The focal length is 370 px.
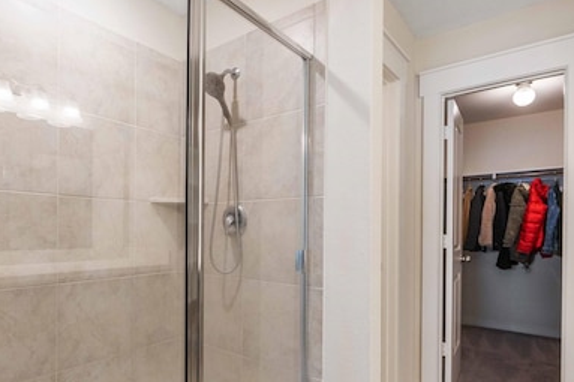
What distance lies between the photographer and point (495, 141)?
4.57 m

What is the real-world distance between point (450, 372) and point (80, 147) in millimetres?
2586

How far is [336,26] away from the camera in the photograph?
1664 millimetres

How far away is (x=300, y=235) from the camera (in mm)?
1629

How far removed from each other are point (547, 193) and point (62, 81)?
14.1ft

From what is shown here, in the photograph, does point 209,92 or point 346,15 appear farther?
point 346,15

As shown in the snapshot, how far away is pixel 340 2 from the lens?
5.46ft

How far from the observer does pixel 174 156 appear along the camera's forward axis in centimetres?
129

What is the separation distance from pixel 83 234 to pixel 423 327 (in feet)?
7.04

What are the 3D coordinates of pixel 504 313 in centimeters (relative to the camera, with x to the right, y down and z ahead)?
(241, 144, 451)

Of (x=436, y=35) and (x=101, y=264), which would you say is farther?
(x=436, y=35)

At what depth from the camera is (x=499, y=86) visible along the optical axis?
2542 millimetres

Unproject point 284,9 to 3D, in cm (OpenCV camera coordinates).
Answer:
(-4, -82, 184)

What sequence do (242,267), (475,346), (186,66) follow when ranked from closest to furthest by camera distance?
(186,66) → (242,267) → (475,346)

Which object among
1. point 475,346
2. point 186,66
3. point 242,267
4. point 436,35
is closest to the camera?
point 186,66

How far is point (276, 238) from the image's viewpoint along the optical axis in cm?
157

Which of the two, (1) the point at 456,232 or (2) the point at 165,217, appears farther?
(1) the point at 456,232

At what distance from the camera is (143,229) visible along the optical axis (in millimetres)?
1449

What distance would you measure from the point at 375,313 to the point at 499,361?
2.60 metres

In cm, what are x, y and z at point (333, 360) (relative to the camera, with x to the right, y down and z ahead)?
(18, 71, 152)

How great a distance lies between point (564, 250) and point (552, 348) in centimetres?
224

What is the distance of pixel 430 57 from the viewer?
2.74 m

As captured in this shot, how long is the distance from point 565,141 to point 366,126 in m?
1.40
